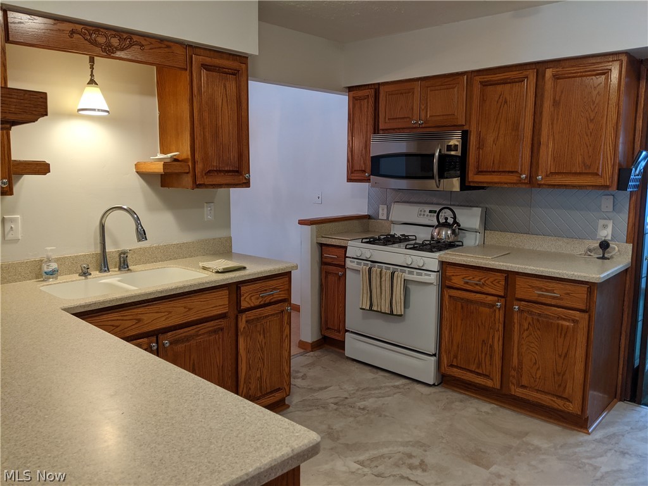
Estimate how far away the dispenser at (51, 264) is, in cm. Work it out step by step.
Edges: (48, 247), (50, 280)
Physical span: about 16.9 cm
Apparent span = sqrt((50 - 48)^2 + (280 - 247)^2) = 33 px
Focal length: about 510 px
Distance = focal length * physical span / apparent span = 510 * 16.9 / 33 = 261.2 cm
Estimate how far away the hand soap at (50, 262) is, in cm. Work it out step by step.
Edges: (49, 247), (50, 280)
Physical span: about 16.8 cm
Apparent span = sqrt((50 - 49)^2 + (280 - 247)^2) = 33 px
Distance = focal length * physical span / apparent span = 510 * 16.8 / 33 = 259.6 cm
